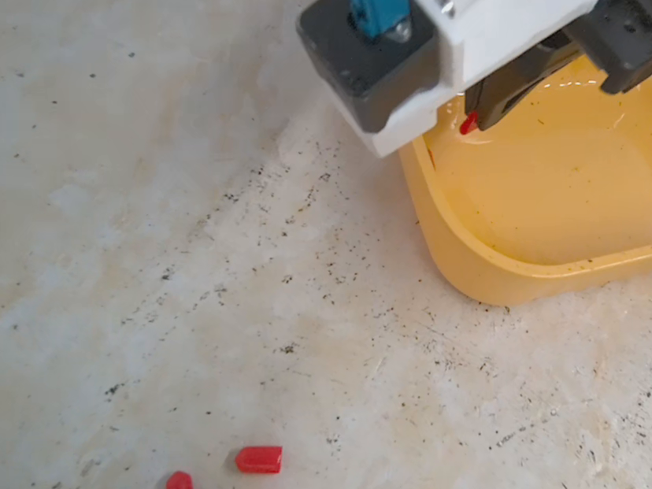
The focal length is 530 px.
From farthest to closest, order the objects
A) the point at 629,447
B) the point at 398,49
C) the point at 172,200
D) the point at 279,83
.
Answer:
the point at 279,83 → the point at 172,200 → the point at 629,447 → the point at 398,49

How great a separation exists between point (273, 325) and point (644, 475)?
0.621 feet

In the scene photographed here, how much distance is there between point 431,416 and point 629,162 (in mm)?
197

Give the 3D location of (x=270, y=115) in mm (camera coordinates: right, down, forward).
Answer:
(-27, -67, 308)

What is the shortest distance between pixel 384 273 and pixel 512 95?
0.104 meters

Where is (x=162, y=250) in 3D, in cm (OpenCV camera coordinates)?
(-7.2, 0.3, 27.4)

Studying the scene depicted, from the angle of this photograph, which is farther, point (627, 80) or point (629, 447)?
point (629, 447)

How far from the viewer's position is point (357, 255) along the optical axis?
0.273m

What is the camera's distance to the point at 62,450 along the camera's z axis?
238 mm

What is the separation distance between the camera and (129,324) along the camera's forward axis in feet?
0.849

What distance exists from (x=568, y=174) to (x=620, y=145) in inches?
1.86

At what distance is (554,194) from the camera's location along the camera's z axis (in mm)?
289

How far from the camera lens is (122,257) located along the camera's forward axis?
272 millimetres

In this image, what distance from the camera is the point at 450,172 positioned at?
0.963ft

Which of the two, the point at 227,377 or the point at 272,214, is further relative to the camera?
the point at 272,214

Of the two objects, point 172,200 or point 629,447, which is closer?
point 629,447

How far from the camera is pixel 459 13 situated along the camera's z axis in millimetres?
149

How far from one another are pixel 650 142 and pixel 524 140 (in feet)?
0.298

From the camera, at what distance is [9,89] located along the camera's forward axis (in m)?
0.309

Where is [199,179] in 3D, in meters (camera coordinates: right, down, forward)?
(-0.060, -0.031, 0.290)

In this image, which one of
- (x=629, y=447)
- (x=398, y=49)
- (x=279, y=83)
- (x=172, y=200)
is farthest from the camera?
(x=279, y=83)

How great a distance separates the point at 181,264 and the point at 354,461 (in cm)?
11.7

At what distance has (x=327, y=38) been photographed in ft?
0.484
